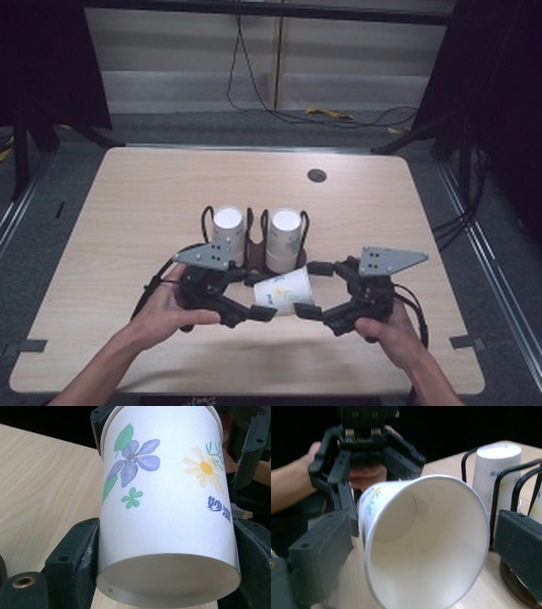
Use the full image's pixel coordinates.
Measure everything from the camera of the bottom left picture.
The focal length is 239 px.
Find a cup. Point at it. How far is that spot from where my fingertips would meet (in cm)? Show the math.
Where the fingertips would meet: pixel (163, 536), depth: about 11.4 cm
Cup: pixel (165, 498), depth: about 7.2 cm
Forward = object depth - fingertip depth = 7.2 - 11.4 = -4.2 cm
Right of the fingertips: about -0.3 cm
Down from the fingertips: about -1.4 cm
Total distance = sqrt(forward^2 + right^2 + down^2) = sqrt((-4.2)^2 + (-0.3)^2 + (-1.4)^2) = 4.4 cm
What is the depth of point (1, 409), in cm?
89.6
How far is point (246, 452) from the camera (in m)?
0.107
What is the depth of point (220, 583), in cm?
8.1
